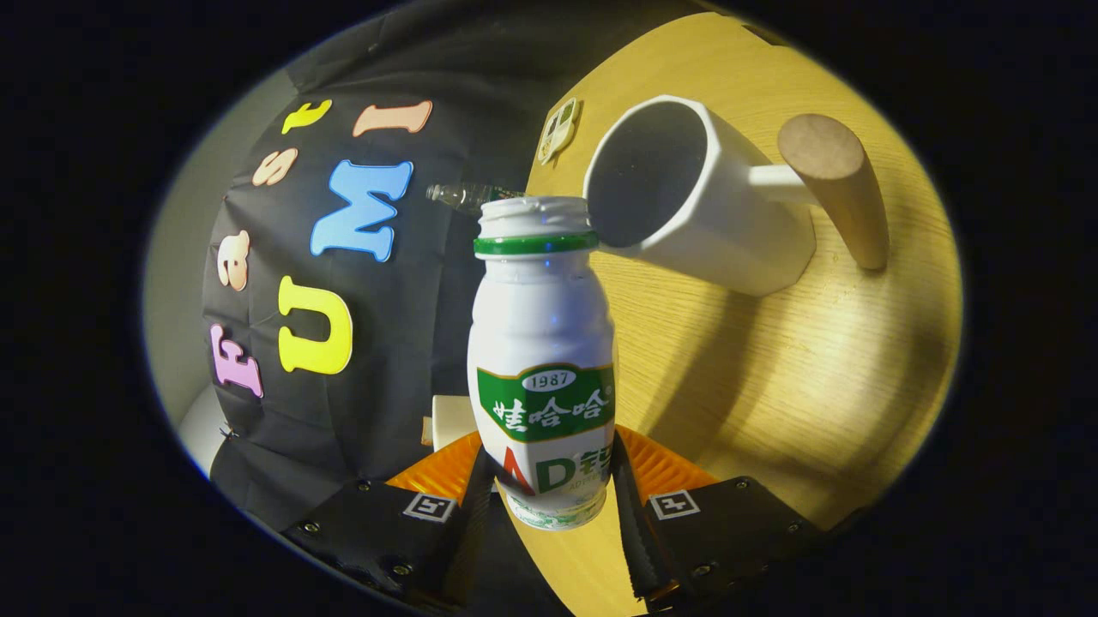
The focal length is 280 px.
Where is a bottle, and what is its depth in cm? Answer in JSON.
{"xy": [543, 384], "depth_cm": 8.3}
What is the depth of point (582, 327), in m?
0.085
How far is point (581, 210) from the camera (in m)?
0.084
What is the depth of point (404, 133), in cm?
59.8
